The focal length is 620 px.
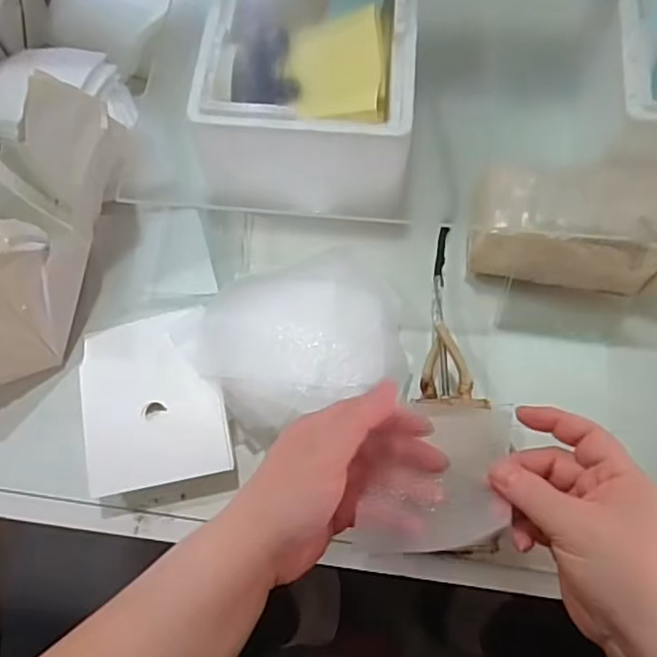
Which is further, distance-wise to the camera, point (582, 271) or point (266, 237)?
point (266, 237)

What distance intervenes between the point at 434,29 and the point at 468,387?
1.296 ft

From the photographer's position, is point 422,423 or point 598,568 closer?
point 598,568

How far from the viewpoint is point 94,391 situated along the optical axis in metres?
0.44

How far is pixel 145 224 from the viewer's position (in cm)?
53.1

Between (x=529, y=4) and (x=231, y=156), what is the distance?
0.33 m

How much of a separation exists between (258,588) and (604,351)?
32.2 cm

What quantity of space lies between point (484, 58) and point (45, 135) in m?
0.42

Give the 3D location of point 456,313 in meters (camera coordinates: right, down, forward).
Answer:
(0.105, -0.012, 0.509)

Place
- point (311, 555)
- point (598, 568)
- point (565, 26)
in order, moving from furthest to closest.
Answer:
1. point (565, 26)
2. point (311, 555)
3. point (598, 568)

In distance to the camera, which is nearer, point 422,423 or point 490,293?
point 422,423

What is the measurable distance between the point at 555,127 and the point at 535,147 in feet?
0.09

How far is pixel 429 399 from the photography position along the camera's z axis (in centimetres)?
44.1

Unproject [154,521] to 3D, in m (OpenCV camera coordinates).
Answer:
(-0.125, 0.138, 0.447)

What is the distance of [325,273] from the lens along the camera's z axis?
463 mm

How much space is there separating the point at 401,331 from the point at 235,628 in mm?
251

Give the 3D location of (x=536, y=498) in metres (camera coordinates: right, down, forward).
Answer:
(0.113, 0.092, 0.336)

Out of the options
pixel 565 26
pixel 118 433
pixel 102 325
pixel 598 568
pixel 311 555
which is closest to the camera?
pixel 598 568

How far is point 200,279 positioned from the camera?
513 mm

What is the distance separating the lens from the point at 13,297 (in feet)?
1.49

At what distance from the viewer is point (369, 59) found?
19.40 inches

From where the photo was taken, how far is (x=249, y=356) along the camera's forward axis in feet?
1.46

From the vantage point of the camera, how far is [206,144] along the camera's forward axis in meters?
0.48
